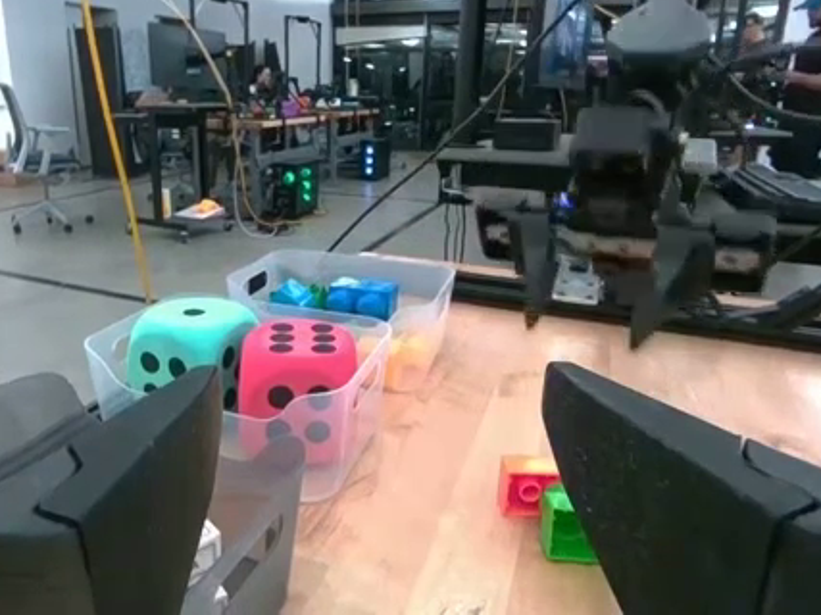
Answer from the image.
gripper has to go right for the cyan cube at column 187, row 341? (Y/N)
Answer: N
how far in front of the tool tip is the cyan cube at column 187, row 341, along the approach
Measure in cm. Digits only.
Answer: 31.8
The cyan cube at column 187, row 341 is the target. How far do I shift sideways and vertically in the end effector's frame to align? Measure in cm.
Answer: left 10.9 / down 14.7
